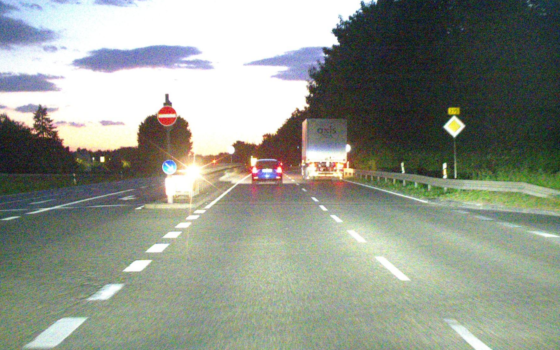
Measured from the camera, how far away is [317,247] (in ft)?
64.9

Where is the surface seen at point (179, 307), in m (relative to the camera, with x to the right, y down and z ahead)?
(-1.09, 1.43, 11.83)

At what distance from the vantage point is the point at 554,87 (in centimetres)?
3650

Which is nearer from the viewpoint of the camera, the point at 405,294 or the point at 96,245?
the point at 405,294

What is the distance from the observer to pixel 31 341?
965 centimetres

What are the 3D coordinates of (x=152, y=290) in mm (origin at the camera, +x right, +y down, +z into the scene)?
(-1568, 1419, 13389)

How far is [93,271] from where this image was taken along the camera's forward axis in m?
16.0

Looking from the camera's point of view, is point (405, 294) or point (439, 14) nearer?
point (405, 294)

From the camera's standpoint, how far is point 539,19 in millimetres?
36942

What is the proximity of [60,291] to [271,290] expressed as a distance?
263cm

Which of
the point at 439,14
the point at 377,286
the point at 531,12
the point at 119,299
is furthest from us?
the point at 439,14

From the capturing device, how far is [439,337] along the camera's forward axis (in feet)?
32.3

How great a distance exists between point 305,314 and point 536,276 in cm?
475

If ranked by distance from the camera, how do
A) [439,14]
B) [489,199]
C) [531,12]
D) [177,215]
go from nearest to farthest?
[177,215] < [489,199] < [531,12] < [439,14]

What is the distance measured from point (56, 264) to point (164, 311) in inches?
227

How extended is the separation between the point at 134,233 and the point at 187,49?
9821 millimetres

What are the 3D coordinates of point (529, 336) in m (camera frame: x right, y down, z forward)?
(2.25, 1.44, 9.78)

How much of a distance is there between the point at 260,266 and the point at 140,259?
2224 millimetres

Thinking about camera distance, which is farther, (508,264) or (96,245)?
(96,245)

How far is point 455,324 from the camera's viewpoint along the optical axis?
34.8 ft

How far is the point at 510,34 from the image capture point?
37584mm

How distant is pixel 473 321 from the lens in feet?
35.5

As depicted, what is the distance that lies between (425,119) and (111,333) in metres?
49.4
